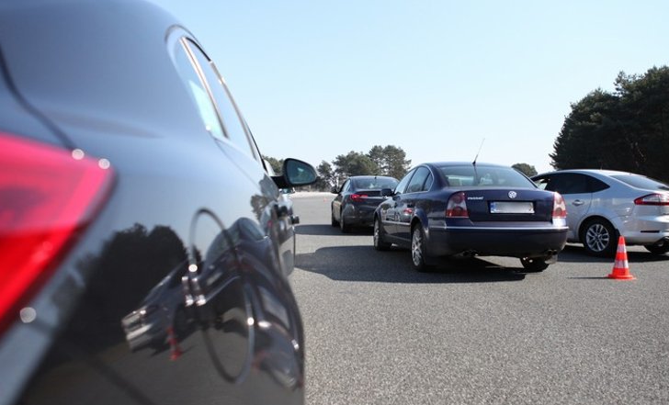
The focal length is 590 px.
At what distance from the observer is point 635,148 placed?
195 feet

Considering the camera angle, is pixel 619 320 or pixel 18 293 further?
pixel 619 320

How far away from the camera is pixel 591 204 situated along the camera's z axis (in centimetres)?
1046

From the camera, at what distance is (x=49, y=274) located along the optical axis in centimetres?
79

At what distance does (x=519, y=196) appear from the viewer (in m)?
7.27

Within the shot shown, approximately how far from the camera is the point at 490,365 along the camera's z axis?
12.5 ft

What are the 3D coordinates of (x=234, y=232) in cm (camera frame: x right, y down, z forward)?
(-22, 7, 133)

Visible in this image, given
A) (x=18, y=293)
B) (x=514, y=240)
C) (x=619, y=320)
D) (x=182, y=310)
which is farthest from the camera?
(x=514, y=240)

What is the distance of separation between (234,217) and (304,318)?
396 cm

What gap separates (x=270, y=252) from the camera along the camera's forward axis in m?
1.62

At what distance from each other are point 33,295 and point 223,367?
0.44 metres

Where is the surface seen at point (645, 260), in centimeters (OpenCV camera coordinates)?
(531, 99, 995)

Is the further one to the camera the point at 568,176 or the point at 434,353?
the point at 568,176

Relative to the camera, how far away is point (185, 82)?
160 cm

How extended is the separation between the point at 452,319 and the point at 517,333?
66cm

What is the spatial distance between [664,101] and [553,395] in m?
60.4

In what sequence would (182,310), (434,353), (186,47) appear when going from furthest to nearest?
(434,353) > (186,47) > (182,310)

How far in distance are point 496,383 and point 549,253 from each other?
440 centimetres

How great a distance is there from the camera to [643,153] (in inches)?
2219

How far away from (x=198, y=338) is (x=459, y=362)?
10.1 feet

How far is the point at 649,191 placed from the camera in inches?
384

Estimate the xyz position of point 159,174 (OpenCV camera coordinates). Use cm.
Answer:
(-32, -5, 108)

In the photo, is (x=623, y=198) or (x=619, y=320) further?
(x=623, y=198)
